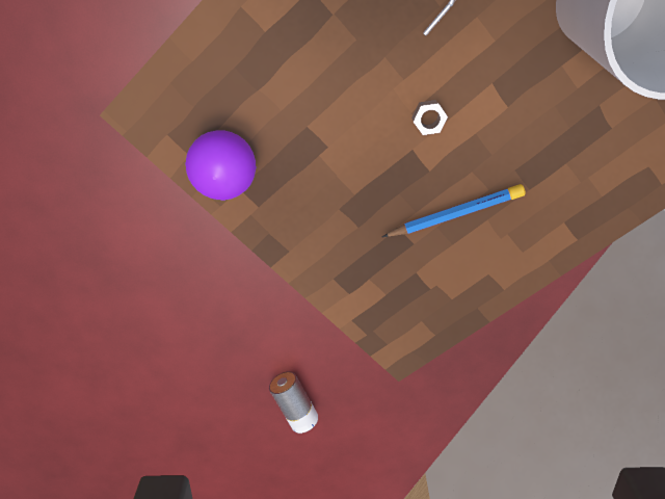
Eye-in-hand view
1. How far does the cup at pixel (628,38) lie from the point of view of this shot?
320 mm
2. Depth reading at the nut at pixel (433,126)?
355 mm
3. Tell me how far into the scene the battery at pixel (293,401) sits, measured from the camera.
453 mm
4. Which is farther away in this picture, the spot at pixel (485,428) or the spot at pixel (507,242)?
the spot at pixel (485,428)
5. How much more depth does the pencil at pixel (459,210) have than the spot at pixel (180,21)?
52 mm
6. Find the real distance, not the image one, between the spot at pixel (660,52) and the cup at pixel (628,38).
32 mm
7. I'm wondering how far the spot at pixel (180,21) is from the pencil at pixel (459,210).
224 mm
